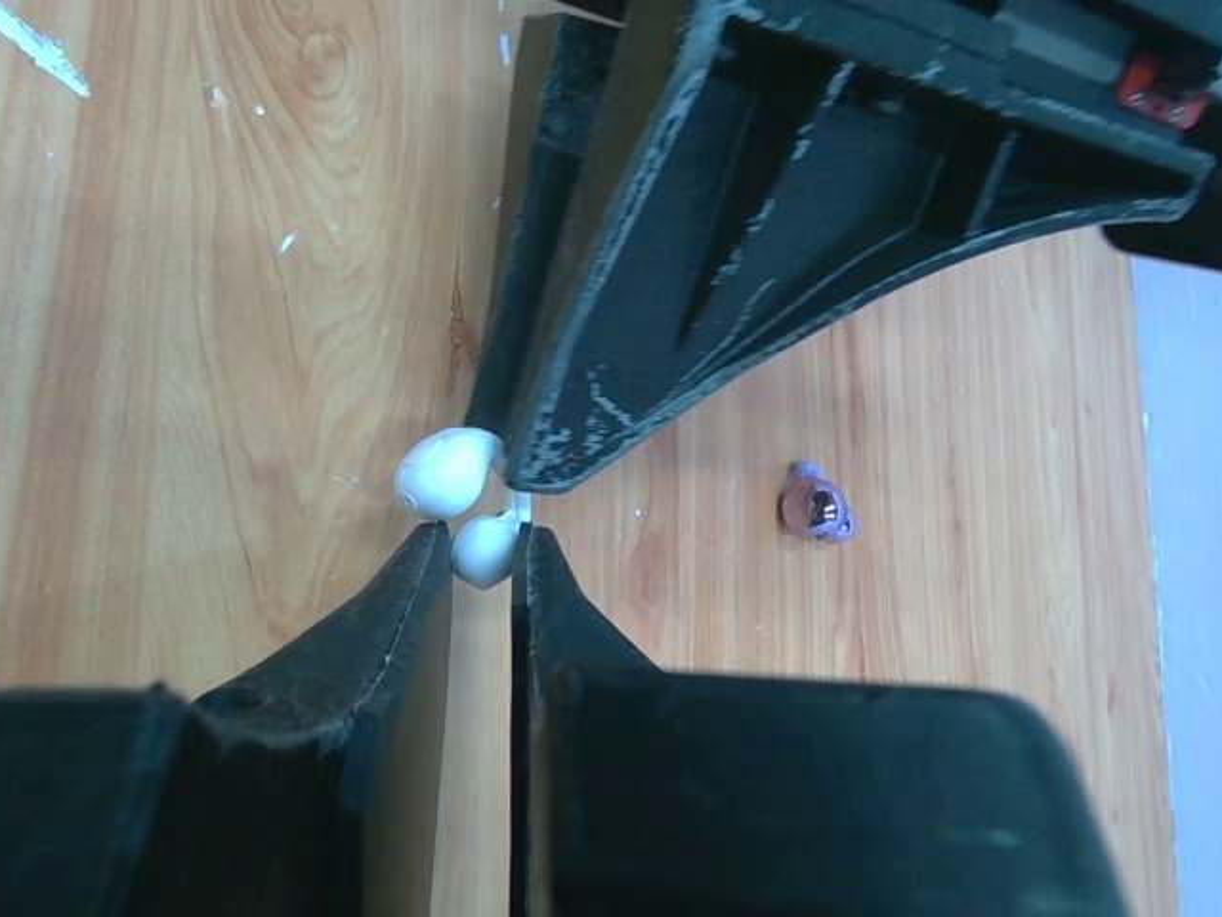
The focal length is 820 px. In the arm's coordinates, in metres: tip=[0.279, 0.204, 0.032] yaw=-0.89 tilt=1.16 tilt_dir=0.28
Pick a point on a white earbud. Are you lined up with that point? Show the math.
White earbud: at (442, 476)
Spot straight below the gripper: (408, 554)
Error right in the image ≈ -0.006 m (measured in the arm's xy plane; from this camera angle, the point appears right of the landing spot)
Error up in the image ≈ 0.014 m
Image right, in the arm's axes = (cos(yaw), sin(yaw)) = (cos(-0.89), sin(-0.89)) = (0.629, -0.777)
Image up, in the arm's axes = (-sin(yaw), cos(yaw)) = (0.777, 0.629)
Move = error right × image right + error up × image up = -0.006 × (0.629, -0.777) + 0.014 × (0.777, 0.629) = (0.007, 0.013) m
New position = tip + move = (0.279, 0.204) + (0.007, 0.013) = (0.286, 0.217) m
Length of the move = √(0.007² + 0.013²) = 0.015 m
Lined up (within 0.02 m)? 0.015 < 0.02, so yes
